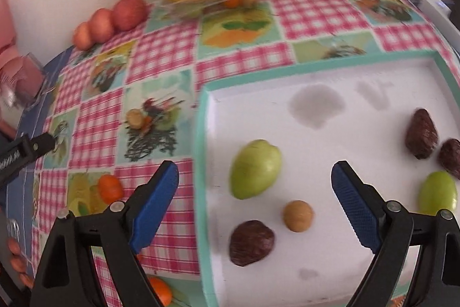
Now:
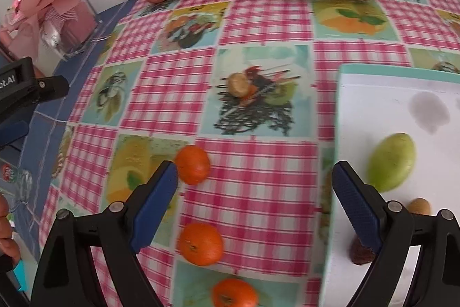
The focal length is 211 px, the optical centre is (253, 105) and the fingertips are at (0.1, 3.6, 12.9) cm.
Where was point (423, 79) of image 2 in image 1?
[302, 74]
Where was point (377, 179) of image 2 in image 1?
[234, 188]
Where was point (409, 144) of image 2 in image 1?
[263, 149]
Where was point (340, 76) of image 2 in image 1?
[207, 94]
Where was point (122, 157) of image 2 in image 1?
[73, 192]
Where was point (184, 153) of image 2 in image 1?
[101, 182]
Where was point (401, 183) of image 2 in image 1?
[267, 188]
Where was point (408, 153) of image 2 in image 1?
[263, 159]
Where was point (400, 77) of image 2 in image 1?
[272, 79]
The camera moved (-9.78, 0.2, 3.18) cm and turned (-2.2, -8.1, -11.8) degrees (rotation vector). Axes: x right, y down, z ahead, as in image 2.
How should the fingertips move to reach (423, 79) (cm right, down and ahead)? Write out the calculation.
Same point in image 1: (302, 74)
Lens distortion: too large to triangulate
Depth ≈ 17.1 cm
Right of the camera ≈ 18.3 cm
Down from the camera ≈ -2.8 cm
From the fingertips = (right, down, depth) - fingertips = (18.3, -2.8, 17.1) - (0.1, 3.6, 12.9) = (18.2, -6.4, 4.2) cm
If I closed now, would that point be between the fingertips? no
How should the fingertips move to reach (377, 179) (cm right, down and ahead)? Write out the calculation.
Same point in image 1: (234, 188)
Lens distortion: too large to triangulate
Depth ≈ 13.1 cm
Right of the camera ≈ 9.3 cm
Down from the camera ≈ 5.5 cm
From the fingertips = (right, down, depth) - fingertips = (9.3, 5.5, 13.1) - (0.1, 3.6, 12.9) = (9.2, 1.9, 0.2) cm
If I closed now, would that point be between the fingertips? no
